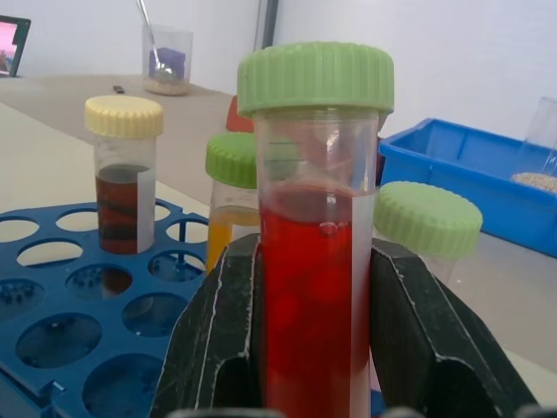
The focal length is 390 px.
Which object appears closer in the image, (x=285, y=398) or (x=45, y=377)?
(x=285, y=398)

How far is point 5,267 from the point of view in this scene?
0.601ft

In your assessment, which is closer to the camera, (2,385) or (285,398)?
(285,398)

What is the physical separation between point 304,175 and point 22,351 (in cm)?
14.3

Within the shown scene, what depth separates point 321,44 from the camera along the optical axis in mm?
68

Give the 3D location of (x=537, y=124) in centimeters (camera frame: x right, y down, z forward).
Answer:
(28.8, -9.4, 43.3)

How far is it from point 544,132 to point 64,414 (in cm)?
50.0

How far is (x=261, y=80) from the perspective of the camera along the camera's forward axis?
7.3 cm

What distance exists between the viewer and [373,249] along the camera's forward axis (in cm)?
8.7

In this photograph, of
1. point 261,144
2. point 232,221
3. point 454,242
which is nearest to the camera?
point 261,144

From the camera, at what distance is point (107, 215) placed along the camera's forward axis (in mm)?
198

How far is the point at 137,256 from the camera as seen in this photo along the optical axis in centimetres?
20.6

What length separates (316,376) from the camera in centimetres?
8.4

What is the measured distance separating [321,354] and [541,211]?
35.0 cm

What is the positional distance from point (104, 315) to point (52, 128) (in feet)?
1.31

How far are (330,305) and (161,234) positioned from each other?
0.17m

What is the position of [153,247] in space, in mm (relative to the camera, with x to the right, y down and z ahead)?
(-68, 21, 215)

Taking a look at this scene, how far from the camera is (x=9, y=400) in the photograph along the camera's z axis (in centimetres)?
14.4

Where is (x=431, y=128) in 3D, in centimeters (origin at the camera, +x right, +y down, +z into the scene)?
(22.2, -11.7, 57.1)

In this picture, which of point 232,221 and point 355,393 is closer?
point 355,393

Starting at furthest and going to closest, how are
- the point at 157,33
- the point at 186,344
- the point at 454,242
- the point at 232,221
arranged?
the point at 157,33 → the point at 232,221 → the point at 454,242 → the point at 186,344

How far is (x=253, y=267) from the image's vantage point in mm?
78

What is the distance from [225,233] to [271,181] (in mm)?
85
